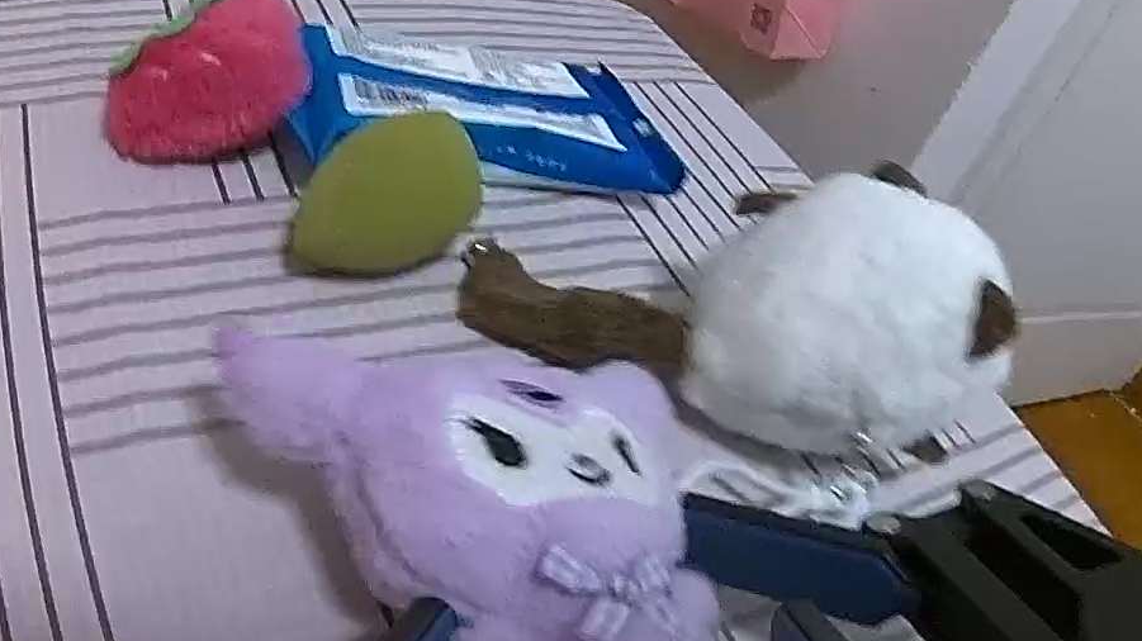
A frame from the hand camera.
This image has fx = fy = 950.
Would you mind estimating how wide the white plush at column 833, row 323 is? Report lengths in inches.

About 2.8 inches across.

